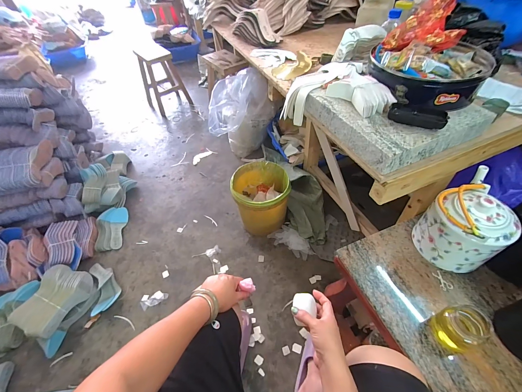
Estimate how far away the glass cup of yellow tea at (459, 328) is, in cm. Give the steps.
Edge pixels: (428, 325), (491, 325)
Actual size ≈ 12.5 cm
Size in the image = 491 - 428 = 63 px
Focal length ≈ 240 px
Depth = focal length × actual size / size in the image = 240 × 12.5 / 63 = 47.6 cm
